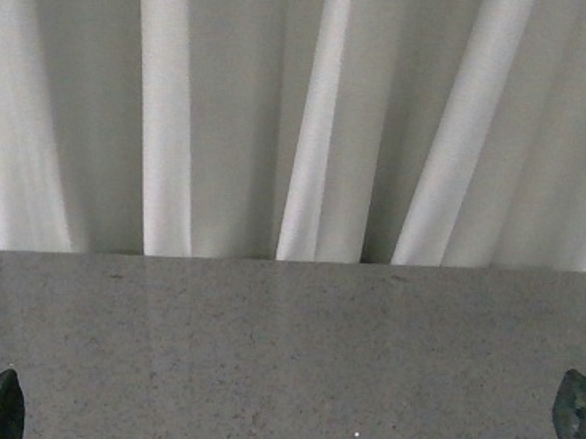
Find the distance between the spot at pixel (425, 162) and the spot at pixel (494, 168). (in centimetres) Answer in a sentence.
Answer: A string stretched from the spot at pixel (425, 162) to the spot at pixel (494, 168) would measure 6.3 cm.
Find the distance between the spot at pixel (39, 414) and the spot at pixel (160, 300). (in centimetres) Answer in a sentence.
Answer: A string stretched from the spot at pixel (39, 414) to the spot at pixel (160, 300) would measure 16.5 cm.
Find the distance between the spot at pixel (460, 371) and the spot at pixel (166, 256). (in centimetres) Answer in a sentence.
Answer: A string stretched from the spot at pixel (460, 371) to the spot at pixel (166, 256) would measure 30.3 cm.
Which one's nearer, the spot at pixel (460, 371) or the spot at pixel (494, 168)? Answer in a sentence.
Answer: Between the spot at pixel (460, 371) and the spot at pixel (494, 168), the one closer to the camera is the spot at pixel (460, 371).
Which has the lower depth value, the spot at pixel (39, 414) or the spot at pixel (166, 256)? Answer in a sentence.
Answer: The nearer to the camera, of the spot at pixel (39, 414) and the spot at pixel (166, 256), is the spot at pixel (39, 414).
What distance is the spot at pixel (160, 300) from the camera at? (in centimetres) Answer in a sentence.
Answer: The camera sees the spot at pixel (160, 300) at a depth of 58.0 cm.
